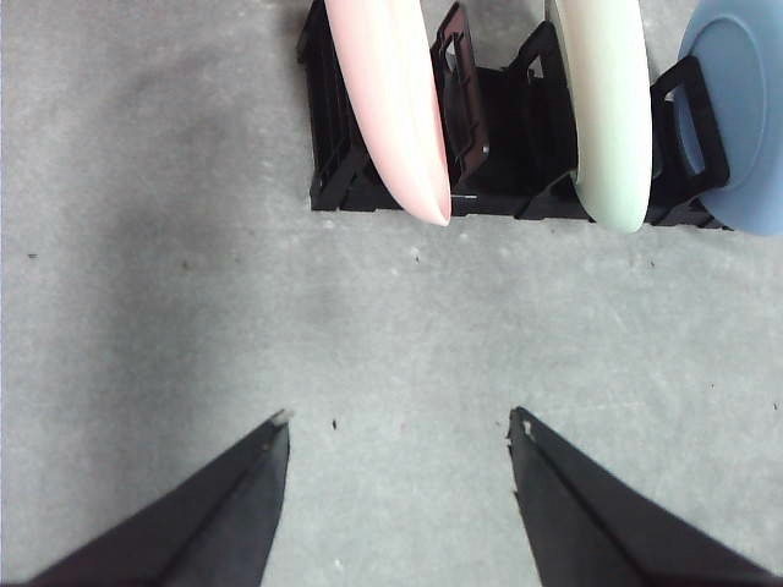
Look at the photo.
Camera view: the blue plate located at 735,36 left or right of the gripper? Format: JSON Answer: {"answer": "right"}
